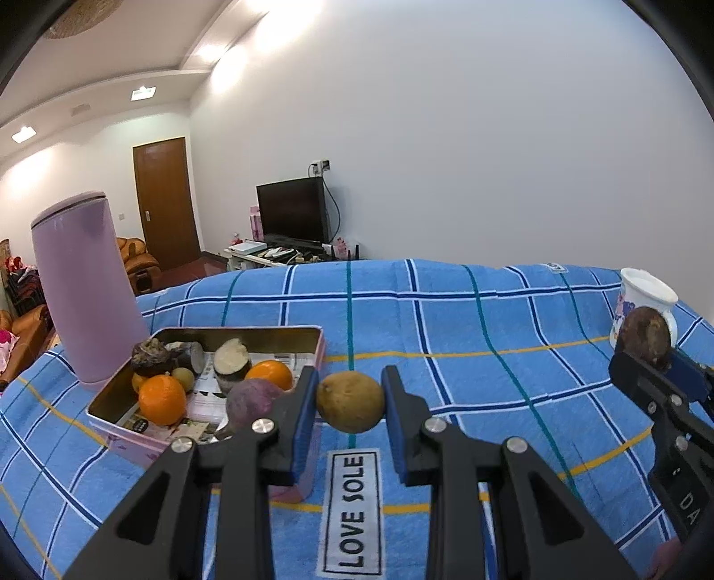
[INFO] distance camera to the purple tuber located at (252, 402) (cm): 16.3
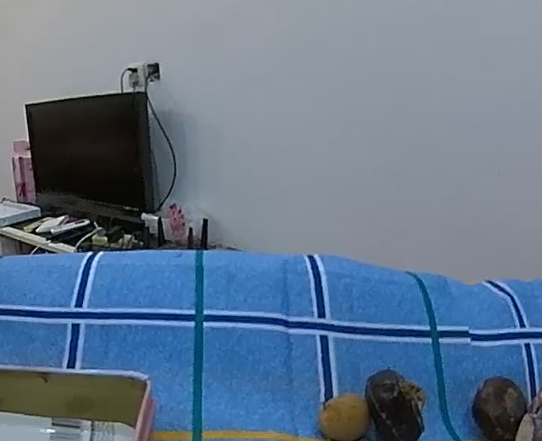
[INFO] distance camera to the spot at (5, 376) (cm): 21.0
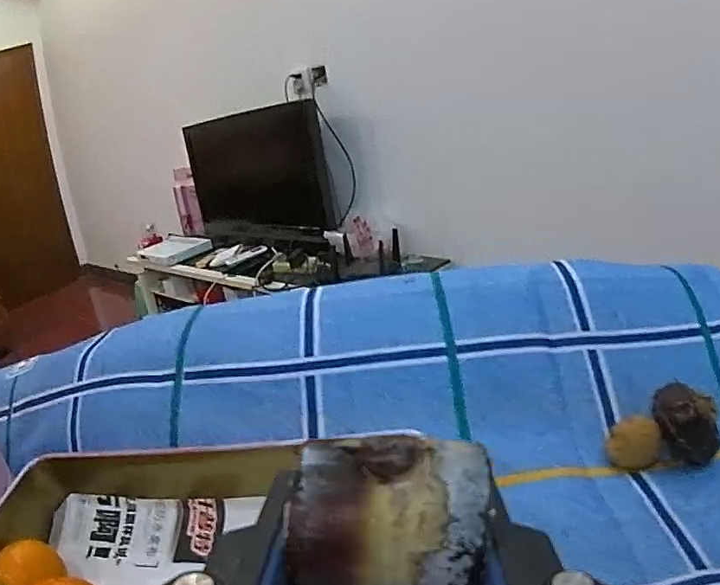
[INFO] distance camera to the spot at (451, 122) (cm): 144.7
